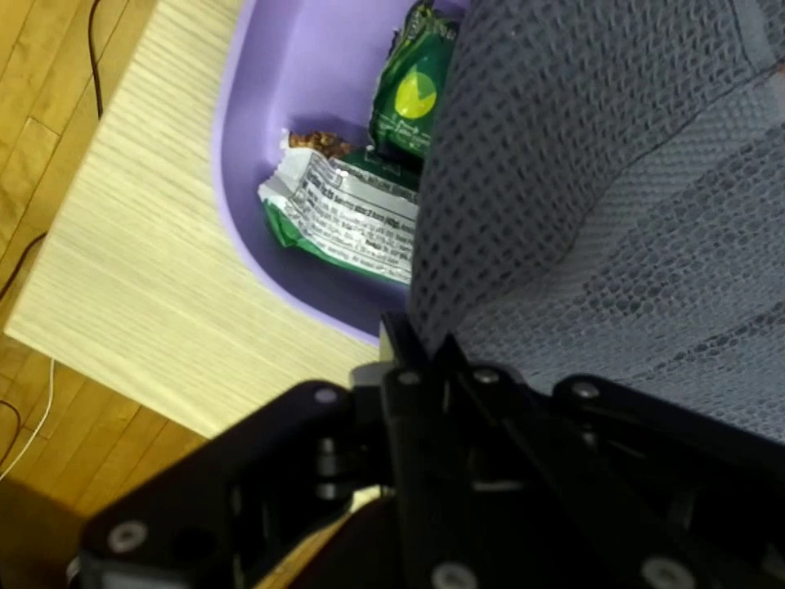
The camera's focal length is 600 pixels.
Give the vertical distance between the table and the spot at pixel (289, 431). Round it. 14 cm
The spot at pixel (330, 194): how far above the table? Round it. 3 cm
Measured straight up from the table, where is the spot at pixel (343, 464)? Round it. 13 cm
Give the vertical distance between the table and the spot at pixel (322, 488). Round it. 14 cm
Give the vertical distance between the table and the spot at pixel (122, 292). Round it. 0 cm
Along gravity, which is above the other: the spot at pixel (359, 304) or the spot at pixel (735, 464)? The spot at pixel (735, 464)
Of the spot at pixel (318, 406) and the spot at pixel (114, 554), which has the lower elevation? The spot at pixel (318, 406)
